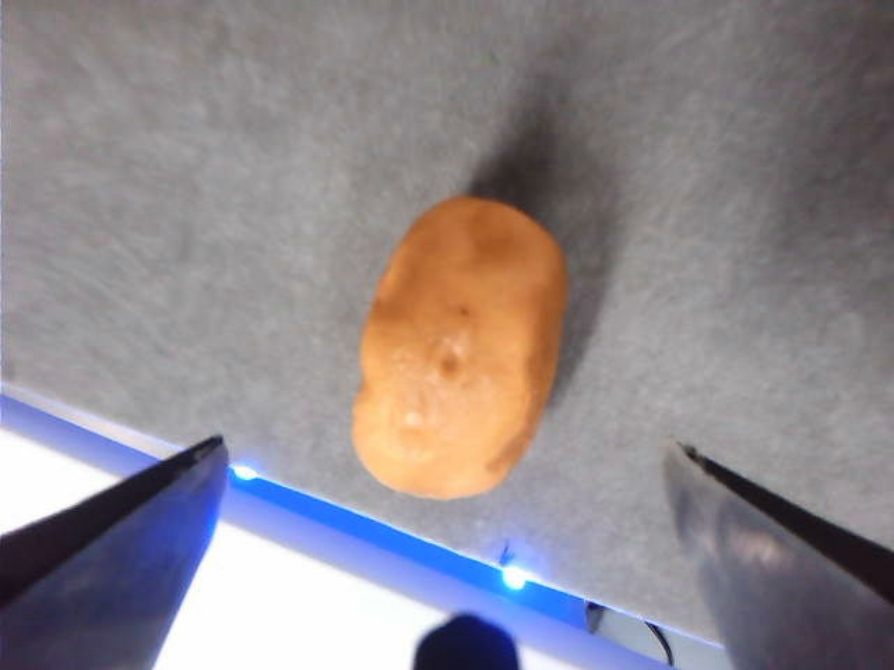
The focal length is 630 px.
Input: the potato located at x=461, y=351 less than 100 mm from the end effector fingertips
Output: yep
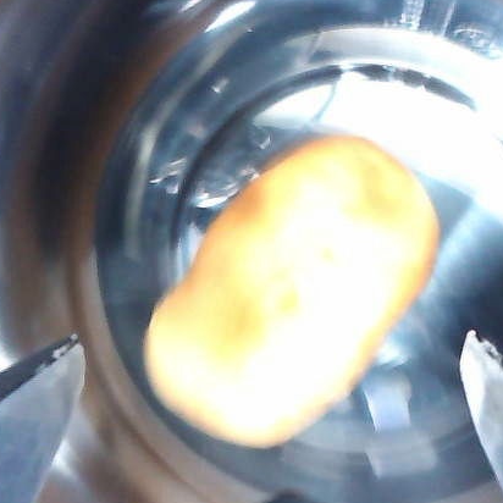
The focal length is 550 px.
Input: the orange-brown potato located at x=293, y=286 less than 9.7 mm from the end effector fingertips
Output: nope
